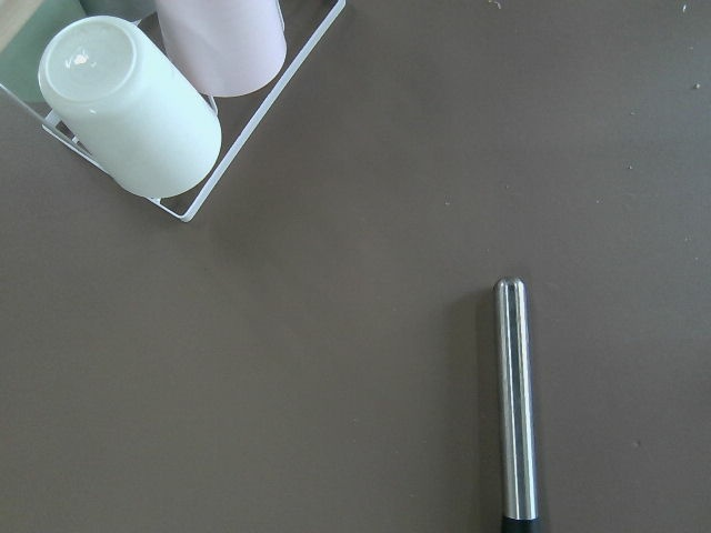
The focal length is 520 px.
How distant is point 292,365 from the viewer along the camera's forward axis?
39.3cm

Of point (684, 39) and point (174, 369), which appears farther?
point (684, 39)

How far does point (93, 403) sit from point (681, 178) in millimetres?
498

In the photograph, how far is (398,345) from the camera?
1.309 feet

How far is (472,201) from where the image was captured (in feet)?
1.365

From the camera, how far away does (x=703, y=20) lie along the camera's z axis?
0.446 meters

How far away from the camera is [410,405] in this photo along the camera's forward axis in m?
0.394

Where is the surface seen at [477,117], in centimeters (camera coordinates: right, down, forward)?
(9.9, -12.5, 42.5)

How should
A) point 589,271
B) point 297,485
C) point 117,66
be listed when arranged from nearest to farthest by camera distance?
point 117,66, point 297,485, point 589,271

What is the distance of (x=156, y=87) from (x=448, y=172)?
23.8cm

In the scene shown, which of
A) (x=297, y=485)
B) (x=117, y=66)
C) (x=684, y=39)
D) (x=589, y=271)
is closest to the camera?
(x=117, y=66)

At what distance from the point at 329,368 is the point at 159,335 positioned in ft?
0.430

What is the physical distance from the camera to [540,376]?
40.2 centimetres

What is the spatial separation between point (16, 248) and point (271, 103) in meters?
0.226

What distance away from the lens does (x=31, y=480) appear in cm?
37.4

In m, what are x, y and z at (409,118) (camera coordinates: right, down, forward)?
(0.043, -0.124, 0.422)

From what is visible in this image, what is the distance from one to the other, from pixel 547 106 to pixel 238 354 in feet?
1.053

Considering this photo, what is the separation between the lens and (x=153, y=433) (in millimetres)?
382

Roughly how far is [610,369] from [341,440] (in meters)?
0.217

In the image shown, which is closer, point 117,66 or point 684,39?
point 117,66

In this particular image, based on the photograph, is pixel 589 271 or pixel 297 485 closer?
pixel 297 485

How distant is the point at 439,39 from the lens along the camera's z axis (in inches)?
16.99

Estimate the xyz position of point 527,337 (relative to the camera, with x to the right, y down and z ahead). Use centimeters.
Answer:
(12.8, 5.1, 38.7)
